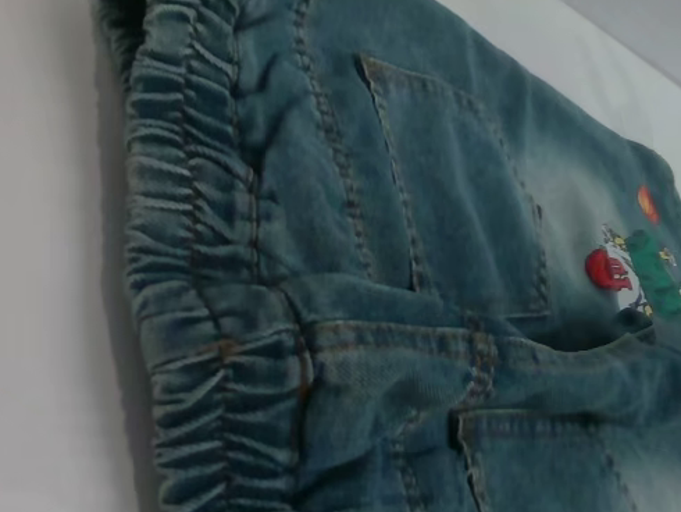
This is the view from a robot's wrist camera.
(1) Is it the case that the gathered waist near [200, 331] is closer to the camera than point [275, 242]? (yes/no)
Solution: yes
